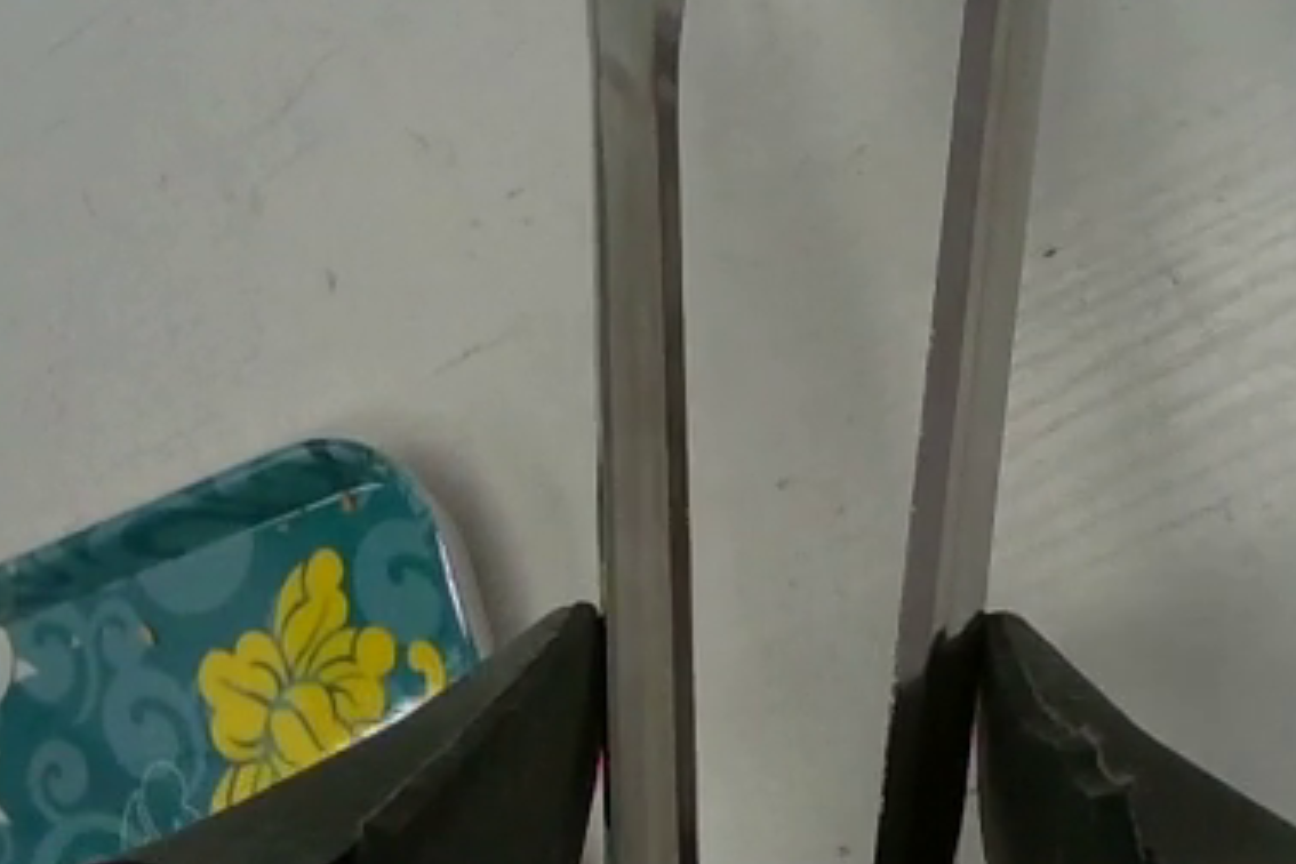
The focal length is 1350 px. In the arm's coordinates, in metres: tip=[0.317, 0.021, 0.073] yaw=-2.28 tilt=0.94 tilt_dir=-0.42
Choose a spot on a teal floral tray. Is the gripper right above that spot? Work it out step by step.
Teal floral tray: at (8, 732)
Spot straight below the gripper: (941, 605)
Gap right in the picture ≈ -0.193 m
Gap up in the picture ≈ -0.034 m
Picture right, in the arm's axes = (cos(yaw), sin(yaw)) = (cos(-2.28), sin(-2.28)) = (-0.651, -0.759)
Picture up, in the arm's axes = (-sin(yaw), cos(yaw)) = (0.759, -0.651)
Move = gap right × picture right + gap up × picture up = -0.193 × (-0.651, -0.759) + (-0.034) × (0.759, -0.651) = (0.100, 0.169) m
Goal = tip + move = (0.317, 0.021) + (0.100, 0.169) = (0.417, 0.190) m
Length of the move = √(0.100² + 0.169²) = 0.196 m
Lined up (within 0.02 m)? 0.196 ≥ 0.02, so no
